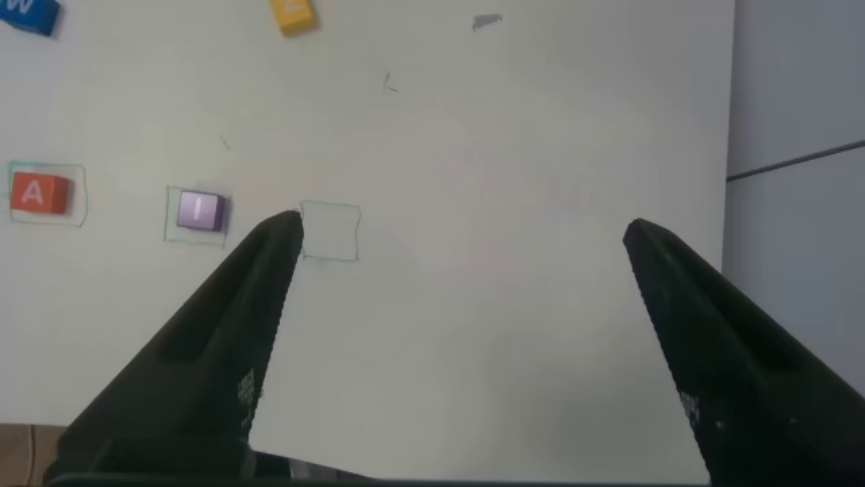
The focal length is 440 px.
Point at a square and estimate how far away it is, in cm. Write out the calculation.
Position in the image: (331, 218)
Edge pixels: (329, 258), (331, 203)
Span in the image = √((331 - 329)² + (258 - 203)²) = 55 px
Real span ≈ 4.7 cm
Distance = focal length · real span / span in the image = 440 · 4.7 / 55 = 37.6 cm
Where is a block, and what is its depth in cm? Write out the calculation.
Position in the image: (41, 190)
Edge pixels: (37, 211), (42, 174)
Span in the image = √((42 - 37)² + (211 - 174)²) = 37 px
Real span ≈ 2.9 cm
Distance = focal length · real span / span in the image = 440 · 2.9 / 37 = 34.5 cm
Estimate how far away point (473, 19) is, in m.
0.39
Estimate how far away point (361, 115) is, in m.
0.38
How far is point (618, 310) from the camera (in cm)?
39.3
